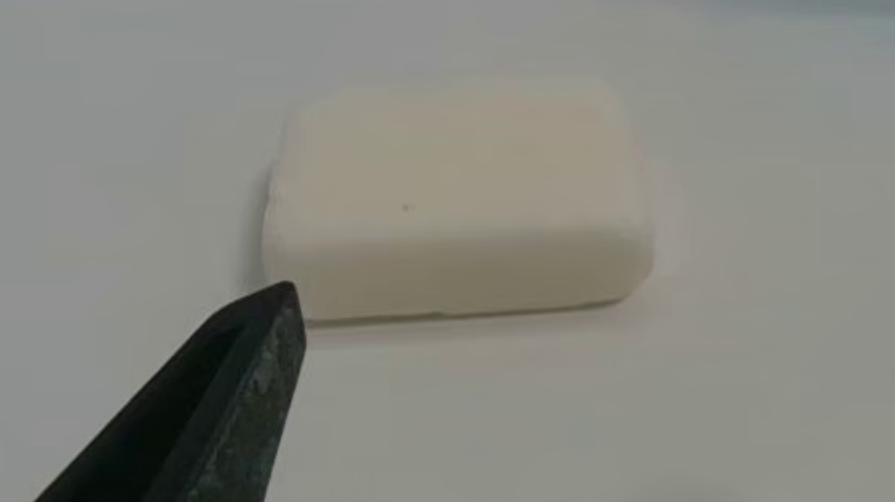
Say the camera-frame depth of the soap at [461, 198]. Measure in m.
approx. 0.225 meters
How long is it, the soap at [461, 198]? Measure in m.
approx. 0.085 meters
